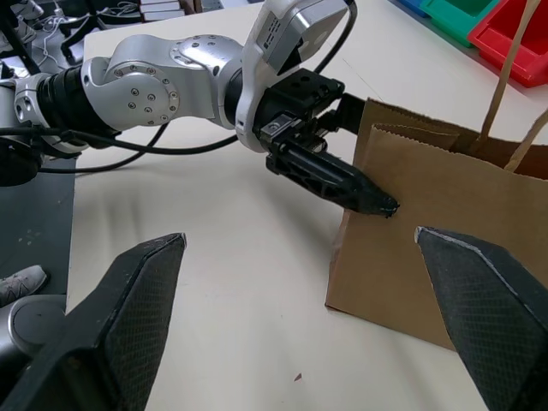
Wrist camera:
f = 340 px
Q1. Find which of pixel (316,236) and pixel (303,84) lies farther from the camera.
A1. pixel (316,236)

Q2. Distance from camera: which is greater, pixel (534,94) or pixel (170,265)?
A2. pixel (534,94)

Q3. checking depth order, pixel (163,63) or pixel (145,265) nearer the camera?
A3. pixel (145,265)

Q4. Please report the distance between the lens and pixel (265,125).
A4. about 22.7 centimetres

